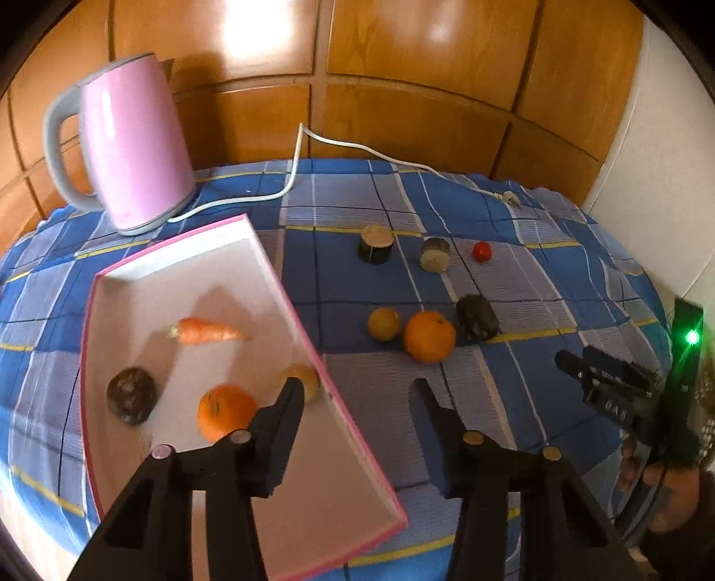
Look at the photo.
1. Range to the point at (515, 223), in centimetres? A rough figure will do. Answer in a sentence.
From the lens, the point at (515, 223) is about 36 cm away.
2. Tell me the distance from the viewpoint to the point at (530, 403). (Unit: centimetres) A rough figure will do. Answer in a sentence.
Measured from the camera, the point at (530, 403) is 19 cm away.
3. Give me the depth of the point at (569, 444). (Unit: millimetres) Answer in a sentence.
The point at (569, 444) lies at roughly 167 mm from the camera.
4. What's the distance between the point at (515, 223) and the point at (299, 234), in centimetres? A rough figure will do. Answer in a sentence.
The segment joining the point at (515, 223) and the point at (299, 234) has a length of 32 cm.
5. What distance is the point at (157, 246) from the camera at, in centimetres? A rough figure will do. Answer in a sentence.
From the viewpoint of this photo, the point at (157, 246) is 22 cm away.
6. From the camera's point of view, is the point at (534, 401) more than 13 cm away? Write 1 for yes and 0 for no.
1
